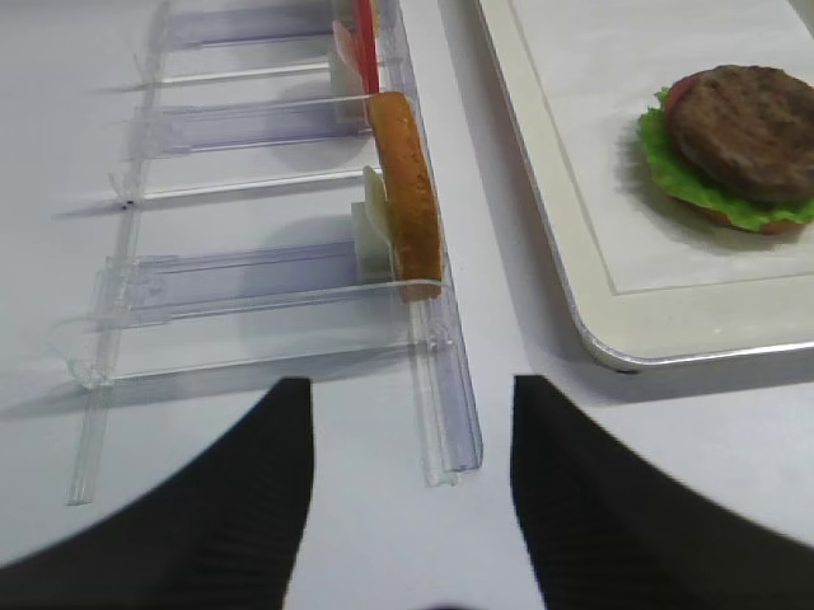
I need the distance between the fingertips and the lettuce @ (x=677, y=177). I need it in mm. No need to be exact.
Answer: 311
